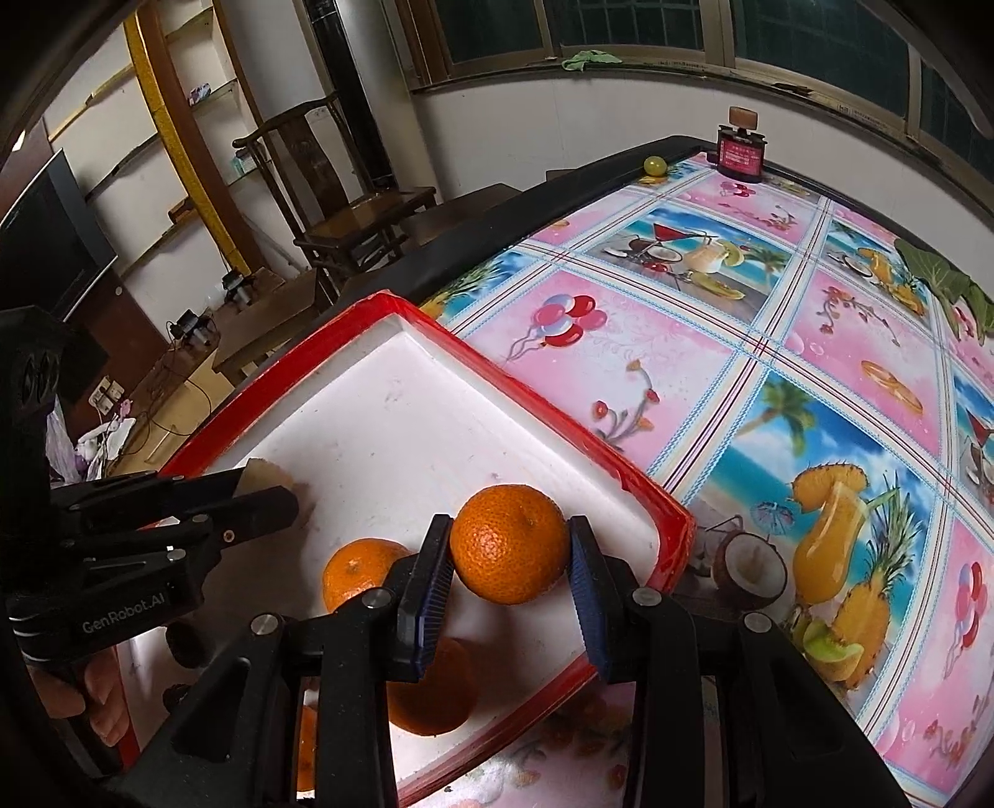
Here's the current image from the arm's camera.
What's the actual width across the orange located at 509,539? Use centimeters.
3.4 cm
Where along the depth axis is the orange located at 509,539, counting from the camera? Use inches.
4.0 in
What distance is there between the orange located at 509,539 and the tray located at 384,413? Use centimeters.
11.2 cm
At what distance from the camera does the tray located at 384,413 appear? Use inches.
7.3 in
